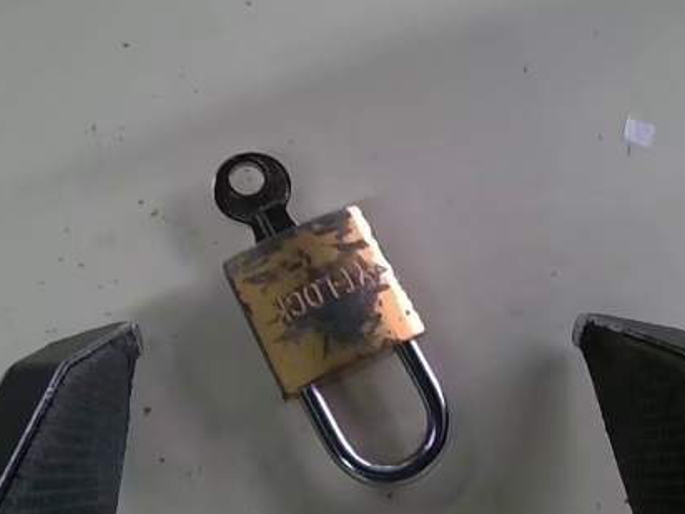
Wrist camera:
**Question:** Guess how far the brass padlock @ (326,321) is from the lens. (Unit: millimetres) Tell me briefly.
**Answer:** The brass padlock @ (326,321) lies at roughly 98mm from the camera.

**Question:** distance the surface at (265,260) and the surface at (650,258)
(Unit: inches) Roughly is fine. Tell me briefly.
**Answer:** Taking depth into account, the surface at (265,260) and the surface at (650,258) are 3in apart.

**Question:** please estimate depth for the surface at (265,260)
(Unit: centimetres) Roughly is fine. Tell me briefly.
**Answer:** The range from the camera to the surface at (265,260) is 10cm.

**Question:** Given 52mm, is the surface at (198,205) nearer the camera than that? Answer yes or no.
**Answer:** No.

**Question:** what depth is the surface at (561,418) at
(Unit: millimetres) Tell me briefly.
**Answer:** The surface at (561,418) has a depth from the camera of 105mm.

